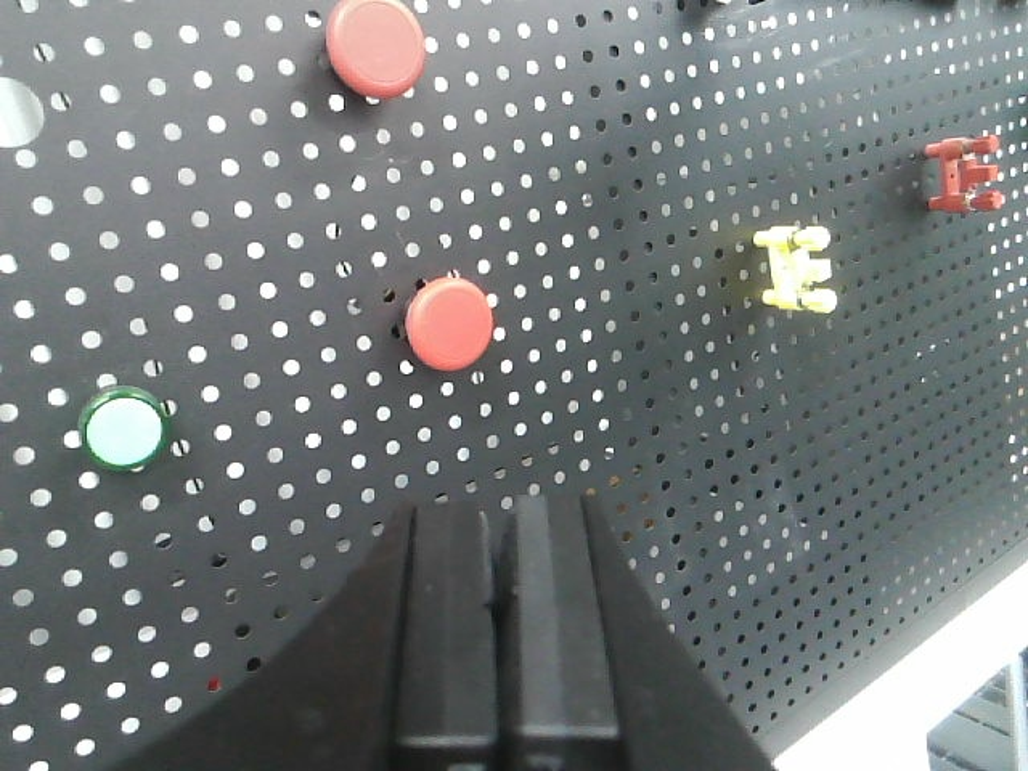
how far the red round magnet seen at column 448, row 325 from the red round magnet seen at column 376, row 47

~10.9 cm.

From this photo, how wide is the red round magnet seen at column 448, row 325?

~3.7 cm.

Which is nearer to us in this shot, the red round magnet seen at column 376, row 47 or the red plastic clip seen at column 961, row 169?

The red round magnet.

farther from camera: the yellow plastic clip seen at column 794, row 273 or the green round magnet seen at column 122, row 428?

The yellow plastic clip.

